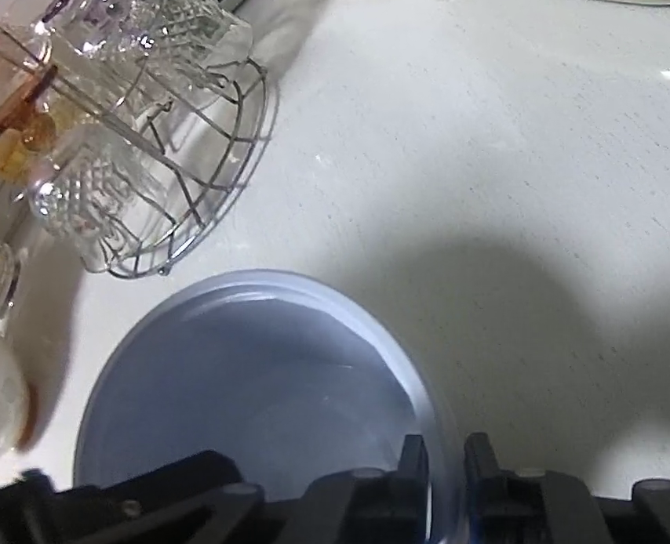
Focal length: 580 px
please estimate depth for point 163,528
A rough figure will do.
3 inches.
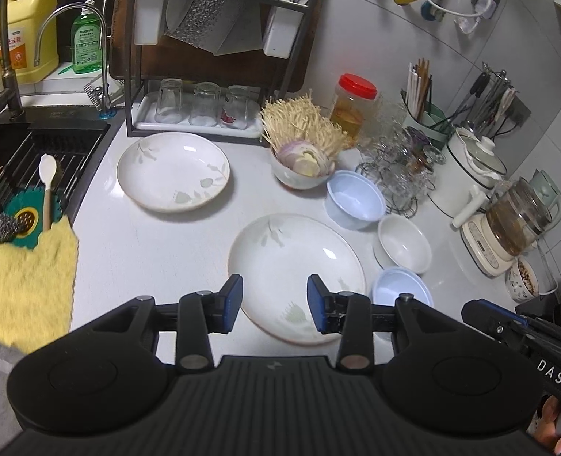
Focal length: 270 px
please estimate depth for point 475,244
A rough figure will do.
21 inches.
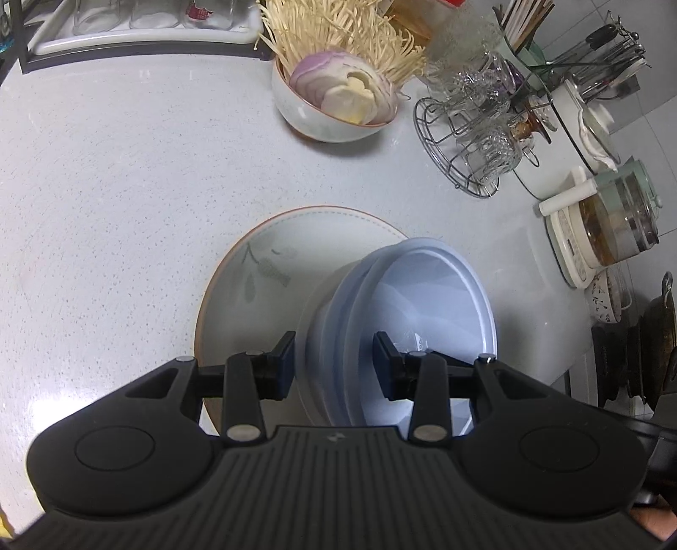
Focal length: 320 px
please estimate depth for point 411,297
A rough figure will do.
7 inches.
